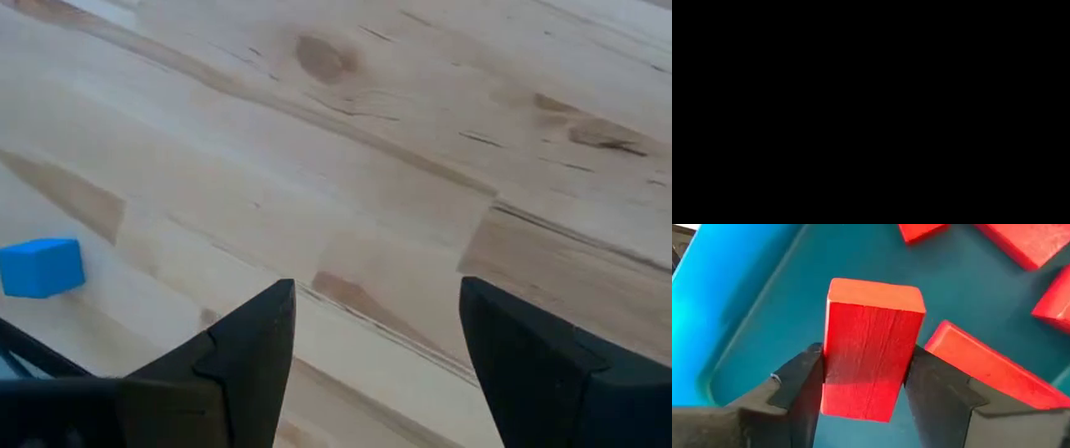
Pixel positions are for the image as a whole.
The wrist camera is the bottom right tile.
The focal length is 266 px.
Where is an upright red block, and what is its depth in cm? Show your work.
Position in the image: (868, 357)
Edge pixels: (823, 346), (911, 355)
Size in the image = √((911 − 823)² + (355 − 346)²) = 88 px
Physical size ≈ 3.0 cm
Depth = focal length × physical size ÷ size in the image = 266 × 3.0 ÷ 88 = 9.1 cm
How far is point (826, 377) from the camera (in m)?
0.10
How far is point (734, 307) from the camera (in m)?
0.17
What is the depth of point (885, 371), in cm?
9.6
